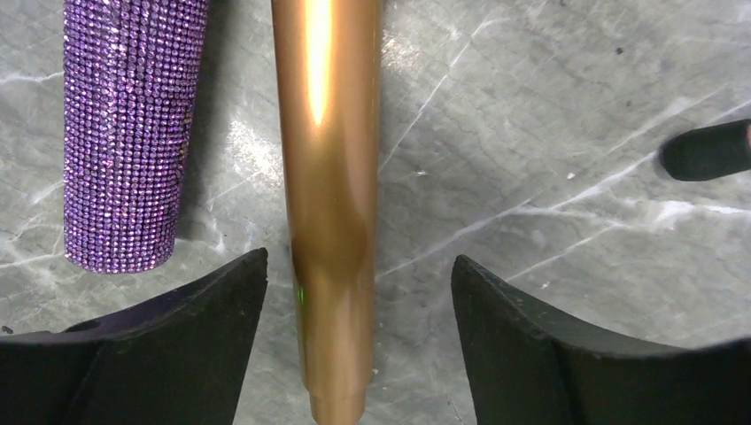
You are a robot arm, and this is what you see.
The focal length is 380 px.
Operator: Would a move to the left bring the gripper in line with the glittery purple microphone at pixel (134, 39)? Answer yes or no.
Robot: yes
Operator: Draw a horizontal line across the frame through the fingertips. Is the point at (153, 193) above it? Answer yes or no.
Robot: Yes.
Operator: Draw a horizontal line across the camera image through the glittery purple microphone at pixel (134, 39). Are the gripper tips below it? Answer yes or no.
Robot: Yes.
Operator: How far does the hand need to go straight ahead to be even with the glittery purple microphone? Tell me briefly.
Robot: 0.028 m from the fingertips.
